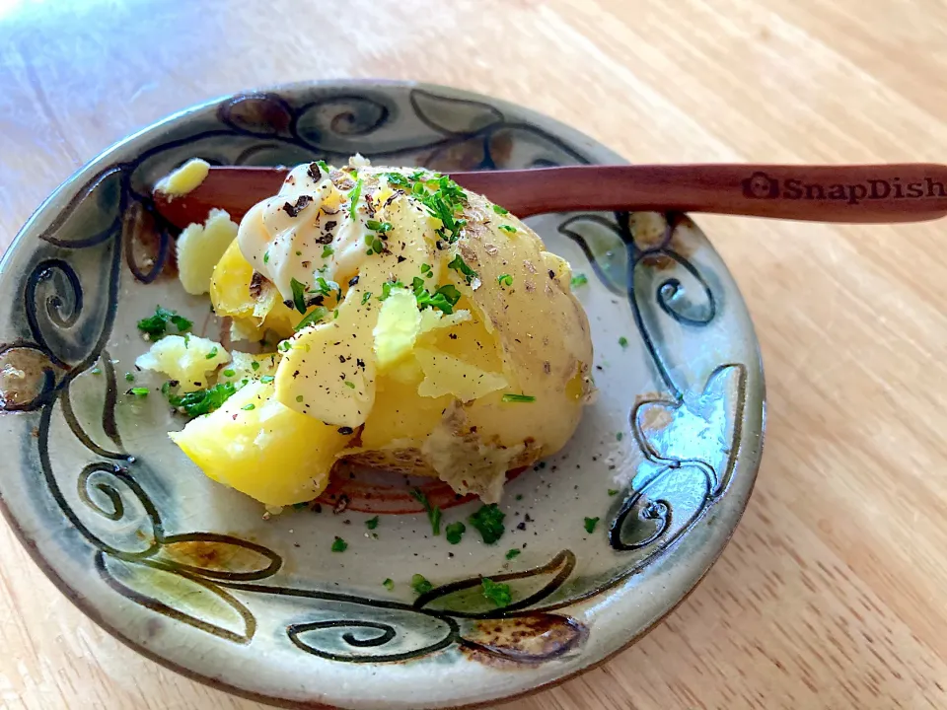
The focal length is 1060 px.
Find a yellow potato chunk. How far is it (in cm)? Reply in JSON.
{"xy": [262, 447], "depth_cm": 21.8}
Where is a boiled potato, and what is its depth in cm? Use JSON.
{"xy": [398, 334], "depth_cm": 21.0}
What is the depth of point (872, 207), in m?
0.260
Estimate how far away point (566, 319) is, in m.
0.237
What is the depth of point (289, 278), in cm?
22.3
